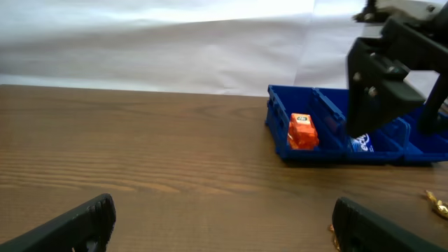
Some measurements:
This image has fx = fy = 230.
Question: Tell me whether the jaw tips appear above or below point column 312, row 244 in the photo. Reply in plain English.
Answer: In the photo, the jaw tips are above point column 312, row 244.

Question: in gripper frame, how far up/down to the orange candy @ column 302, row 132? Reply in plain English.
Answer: Go 4.4 inches down.

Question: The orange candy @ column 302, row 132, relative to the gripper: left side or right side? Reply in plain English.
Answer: Easy: right.

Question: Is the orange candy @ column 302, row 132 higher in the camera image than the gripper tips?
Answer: Yes.

